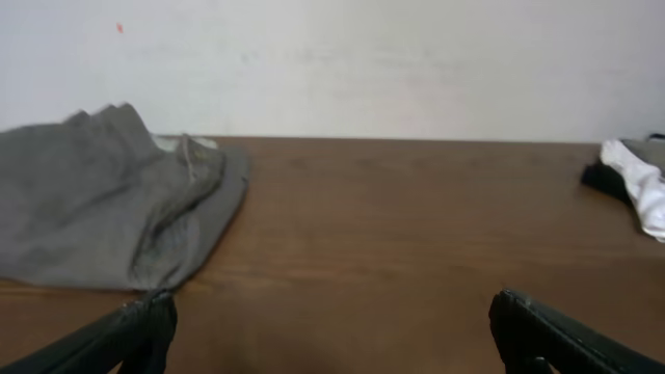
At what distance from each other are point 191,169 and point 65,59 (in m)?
0.323

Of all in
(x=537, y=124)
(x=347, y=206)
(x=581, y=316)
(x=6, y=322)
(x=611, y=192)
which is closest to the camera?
(x=6, y=322)

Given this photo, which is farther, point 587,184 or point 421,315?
point 587,184

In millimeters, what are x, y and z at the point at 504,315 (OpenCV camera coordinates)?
(45, 34, 90)

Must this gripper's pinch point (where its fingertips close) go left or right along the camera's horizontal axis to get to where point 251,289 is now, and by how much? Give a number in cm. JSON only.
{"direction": "left", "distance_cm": 7.6}

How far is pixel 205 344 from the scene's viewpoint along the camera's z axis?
0.853 ft

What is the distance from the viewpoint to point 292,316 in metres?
0.290

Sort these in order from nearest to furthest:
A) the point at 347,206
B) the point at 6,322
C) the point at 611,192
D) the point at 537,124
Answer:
1. the point at 6,322
2. the point at 347,206
3. the point at 611,192
4. the point at 537,124

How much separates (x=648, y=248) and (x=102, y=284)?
605 millimetres

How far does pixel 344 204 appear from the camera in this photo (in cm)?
44.8

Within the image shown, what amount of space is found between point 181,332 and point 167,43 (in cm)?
43.7

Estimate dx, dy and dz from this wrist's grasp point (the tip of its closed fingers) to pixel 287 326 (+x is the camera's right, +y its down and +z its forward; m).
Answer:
(-0.039, 0.083, 0.186)

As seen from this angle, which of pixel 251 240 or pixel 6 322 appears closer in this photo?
pixel 6 322

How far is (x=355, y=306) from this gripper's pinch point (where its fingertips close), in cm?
22.4

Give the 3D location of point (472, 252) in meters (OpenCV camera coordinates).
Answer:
(0.156, 0.075, 0.386)

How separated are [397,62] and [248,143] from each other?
11.52 inches

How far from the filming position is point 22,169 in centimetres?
33.1

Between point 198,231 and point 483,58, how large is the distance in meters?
0.560

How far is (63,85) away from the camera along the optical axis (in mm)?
516

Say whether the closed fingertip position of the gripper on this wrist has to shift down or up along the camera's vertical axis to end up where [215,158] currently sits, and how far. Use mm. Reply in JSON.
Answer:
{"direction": "up", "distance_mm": 71}

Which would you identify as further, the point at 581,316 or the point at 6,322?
the point at 581,316

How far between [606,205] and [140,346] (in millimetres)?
632

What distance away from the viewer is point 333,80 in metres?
0.582

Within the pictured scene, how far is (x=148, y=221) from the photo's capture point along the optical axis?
0.979 ft

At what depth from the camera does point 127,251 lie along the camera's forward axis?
0.909ft

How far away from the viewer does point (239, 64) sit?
1.783 feet

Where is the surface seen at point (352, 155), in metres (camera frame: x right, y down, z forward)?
(0.029, -0.055, 0.577)
